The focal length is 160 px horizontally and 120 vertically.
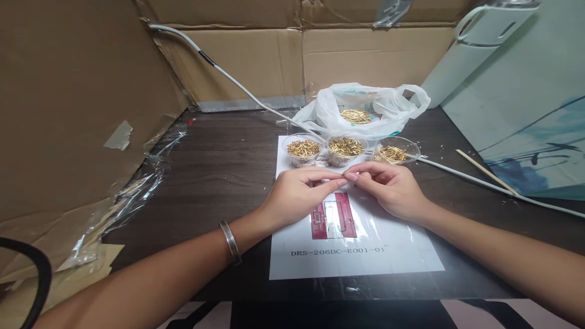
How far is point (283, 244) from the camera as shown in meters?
0.212

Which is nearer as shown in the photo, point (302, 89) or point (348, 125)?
point (348, 125)

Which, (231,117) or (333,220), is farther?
(231,117)

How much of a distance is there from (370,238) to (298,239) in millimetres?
97

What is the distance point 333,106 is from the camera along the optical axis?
279mm

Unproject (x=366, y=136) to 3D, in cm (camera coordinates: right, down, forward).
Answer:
(12.5, -6.5, 25.3)

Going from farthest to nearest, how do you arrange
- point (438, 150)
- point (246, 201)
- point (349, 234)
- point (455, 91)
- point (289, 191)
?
point (455, 91) > point (438, 150) > point (246, 201) > point (349, 234) > point (289, 191)

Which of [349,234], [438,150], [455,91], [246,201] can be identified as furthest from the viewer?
[455,91]

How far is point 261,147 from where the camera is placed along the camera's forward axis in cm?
32.0

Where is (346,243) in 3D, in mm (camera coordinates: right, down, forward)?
(72, 138, 206)

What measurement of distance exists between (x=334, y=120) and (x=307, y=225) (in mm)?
227

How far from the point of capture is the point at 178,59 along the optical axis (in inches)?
11.62

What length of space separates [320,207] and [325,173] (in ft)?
0.256

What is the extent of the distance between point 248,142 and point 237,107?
0.138 meters

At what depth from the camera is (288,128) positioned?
345 mm

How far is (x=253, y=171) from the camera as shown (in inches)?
11.20

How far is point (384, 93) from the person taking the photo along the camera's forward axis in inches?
12.14

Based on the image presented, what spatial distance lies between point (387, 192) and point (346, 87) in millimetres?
292

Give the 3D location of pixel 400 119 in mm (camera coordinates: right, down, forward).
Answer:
(193, -107, 261)

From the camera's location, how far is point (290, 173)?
19.5cm

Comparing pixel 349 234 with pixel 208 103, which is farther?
pixel 208 103

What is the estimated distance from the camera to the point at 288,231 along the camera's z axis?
0.220 m

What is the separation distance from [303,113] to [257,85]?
0.136 metres
